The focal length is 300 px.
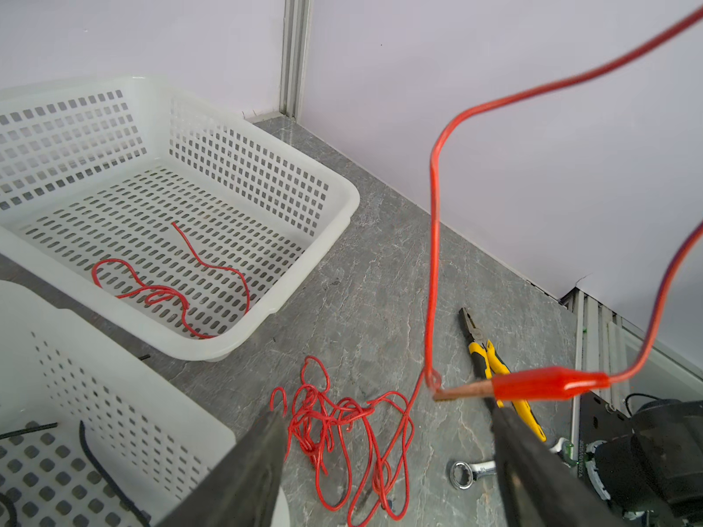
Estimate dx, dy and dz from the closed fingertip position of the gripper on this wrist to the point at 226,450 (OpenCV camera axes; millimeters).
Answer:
(-82, 53, 90)

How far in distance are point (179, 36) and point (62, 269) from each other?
0.411 metres

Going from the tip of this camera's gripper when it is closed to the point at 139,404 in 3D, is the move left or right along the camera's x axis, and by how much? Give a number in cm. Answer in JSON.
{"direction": "left", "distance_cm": 13.5}

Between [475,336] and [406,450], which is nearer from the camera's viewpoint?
[406,450]

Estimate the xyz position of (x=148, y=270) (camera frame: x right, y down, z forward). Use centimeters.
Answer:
(-22.2, 0.7, 35.7)

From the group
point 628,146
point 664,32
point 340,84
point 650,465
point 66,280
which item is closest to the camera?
point 66,280

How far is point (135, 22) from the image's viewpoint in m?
0.429

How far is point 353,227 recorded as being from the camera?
0.492 metres

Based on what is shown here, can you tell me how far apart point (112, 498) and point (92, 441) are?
0.139 ft

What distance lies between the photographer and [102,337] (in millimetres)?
208

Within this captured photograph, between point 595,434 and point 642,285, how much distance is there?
29.4 centimetres

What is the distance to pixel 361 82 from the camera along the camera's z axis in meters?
0.586

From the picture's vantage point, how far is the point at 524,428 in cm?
7.7

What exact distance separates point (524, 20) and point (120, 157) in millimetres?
593

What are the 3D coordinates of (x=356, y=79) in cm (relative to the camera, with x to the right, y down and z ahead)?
(1.4, -34.4, 59.0)

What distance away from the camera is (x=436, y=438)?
314 millimetres

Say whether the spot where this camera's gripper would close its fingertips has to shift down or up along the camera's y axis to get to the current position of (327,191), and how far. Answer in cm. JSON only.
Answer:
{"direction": "up", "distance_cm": 13.8}

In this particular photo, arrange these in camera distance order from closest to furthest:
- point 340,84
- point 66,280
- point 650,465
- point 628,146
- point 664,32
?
point 66,280 → point 650,465 → point 664,32 → point 628,146 → point 340,84

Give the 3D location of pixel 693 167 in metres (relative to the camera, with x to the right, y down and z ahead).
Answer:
(0.488, -0.128, 0.367)

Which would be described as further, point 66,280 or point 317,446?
point 317,446

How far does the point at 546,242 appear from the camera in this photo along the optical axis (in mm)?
529

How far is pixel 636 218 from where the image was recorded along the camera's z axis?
0.432m

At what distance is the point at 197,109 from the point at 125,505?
0.402m

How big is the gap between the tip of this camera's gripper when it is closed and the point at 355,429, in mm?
236

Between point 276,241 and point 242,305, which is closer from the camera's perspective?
point 242,305

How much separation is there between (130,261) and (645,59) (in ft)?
2.238

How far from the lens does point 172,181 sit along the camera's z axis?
0.450 m
